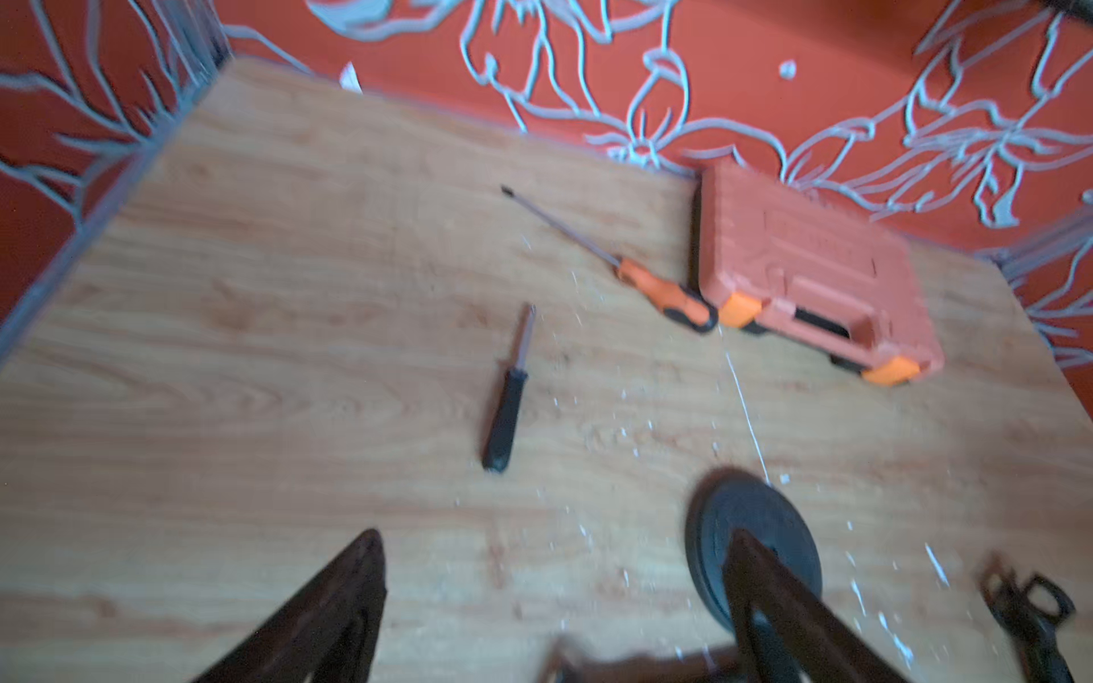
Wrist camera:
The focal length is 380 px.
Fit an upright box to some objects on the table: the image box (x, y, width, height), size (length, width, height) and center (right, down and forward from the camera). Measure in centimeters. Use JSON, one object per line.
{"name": "orange screwdriver", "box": [501, 186, 217, 148], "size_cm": [24.9, 3.4, 3.4], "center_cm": [6.5, -9.0, 39.4]}

